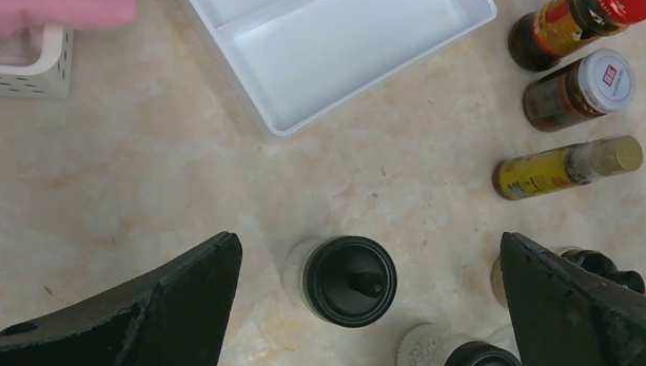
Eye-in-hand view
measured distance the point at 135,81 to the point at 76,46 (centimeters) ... 5.2
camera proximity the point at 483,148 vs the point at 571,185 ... point at 571,185
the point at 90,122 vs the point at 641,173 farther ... point at 641,173
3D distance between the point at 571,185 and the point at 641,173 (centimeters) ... 22.7
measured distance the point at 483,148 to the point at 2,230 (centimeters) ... 42.9
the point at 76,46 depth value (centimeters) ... 39.1
